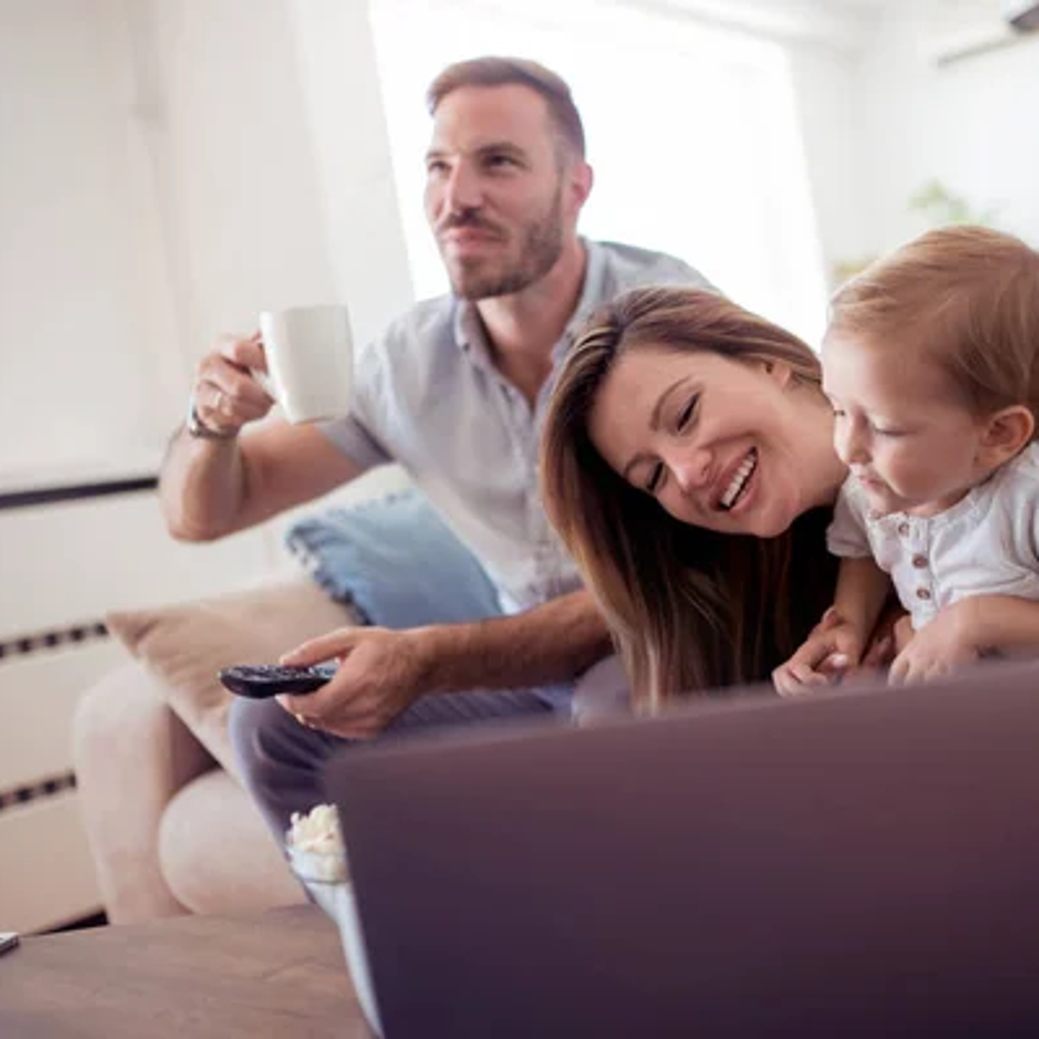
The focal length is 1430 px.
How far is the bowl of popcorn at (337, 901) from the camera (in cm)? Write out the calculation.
Endpoints: (331, 804), (379, 1038)
True span ≈ 15.2 cm
Apparent span = √((379 - 331)² + (1038 - 804)²) = 239 px
Distance from the camera = focal length × true span / apparent span = 1430 × 15.2 / 239 = 90.9 cm
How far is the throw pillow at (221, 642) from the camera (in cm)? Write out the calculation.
Endpoints: (320, 587), (194, 736)
True span ≈ 27.4 cm
Apparent span = √((320 - 194)² + (736 - 587)²) = 195 px
Distance from the camera = focal length × true span / apparent span = 1430 × 27.4 / 195 = 200.9 cm
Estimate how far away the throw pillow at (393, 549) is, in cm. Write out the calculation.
Endpoints: (287, 532), (501, 614)
True span ≈ 37.5 cm
Apparent span = √((501 - 287)² + (614 - 532)²) = 229 px
Distance from the camera = focal length × true span / apparent span = 1430 × 37.5 / 229 = 234.2 cm
